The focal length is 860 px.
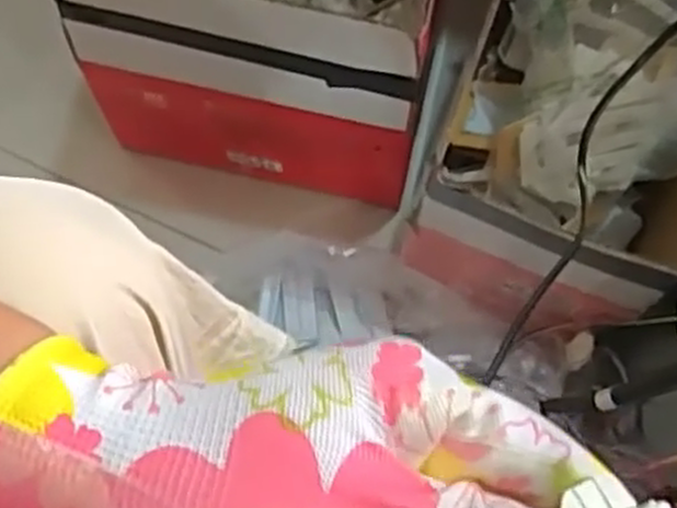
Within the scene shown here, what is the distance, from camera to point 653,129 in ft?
2.011

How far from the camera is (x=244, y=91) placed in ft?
2.074

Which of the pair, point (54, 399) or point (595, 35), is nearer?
point (54, 399)

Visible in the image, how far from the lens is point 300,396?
191 mm

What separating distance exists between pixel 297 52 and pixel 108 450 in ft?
1.379

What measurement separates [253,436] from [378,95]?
0.440 m

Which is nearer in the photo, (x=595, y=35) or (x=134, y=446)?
(x=134, y=446)

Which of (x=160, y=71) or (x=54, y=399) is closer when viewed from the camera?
(x=54, y=399)

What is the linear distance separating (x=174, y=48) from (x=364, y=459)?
1.557 ft

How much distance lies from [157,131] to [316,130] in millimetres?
165

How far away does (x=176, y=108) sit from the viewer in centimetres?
69.1

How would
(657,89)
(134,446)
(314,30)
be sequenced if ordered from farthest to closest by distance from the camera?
(657,89), (314,30), (134,446)

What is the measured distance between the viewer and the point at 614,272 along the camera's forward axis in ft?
1.726

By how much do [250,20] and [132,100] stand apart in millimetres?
178

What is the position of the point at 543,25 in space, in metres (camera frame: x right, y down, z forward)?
(0.136, -0.151, 0.573)

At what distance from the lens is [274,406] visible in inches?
7.49

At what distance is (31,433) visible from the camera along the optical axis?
197mm

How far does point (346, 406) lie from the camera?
191mm

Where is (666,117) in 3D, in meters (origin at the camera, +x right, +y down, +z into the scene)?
(0.233, -0.096, 0.610)

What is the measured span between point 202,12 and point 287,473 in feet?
1.426

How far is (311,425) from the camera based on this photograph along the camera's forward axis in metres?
0.187

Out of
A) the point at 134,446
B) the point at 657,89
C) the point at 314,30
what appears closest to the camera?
the point at 134,446

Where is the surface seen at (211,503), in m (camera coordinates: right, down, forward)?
(-0.027, 0.053, 0.182)
